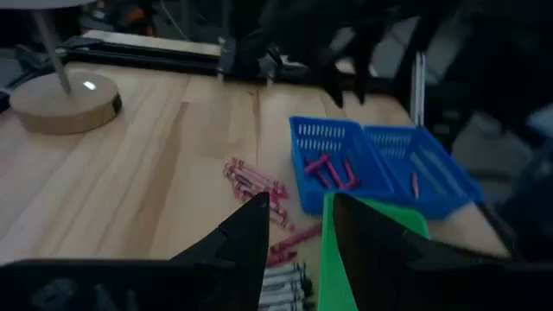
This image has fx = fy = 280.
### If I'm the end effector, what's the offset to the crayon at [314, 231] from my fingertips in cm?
right: 3.2, down: 14.4, forward: 19.1

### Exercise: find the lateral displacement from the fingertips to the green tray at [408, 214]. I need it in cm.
right: 13.5

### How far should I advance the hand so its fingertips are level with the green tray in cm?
17.6

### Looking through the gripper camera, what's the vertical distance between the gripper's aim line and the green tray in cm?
down: 11.1

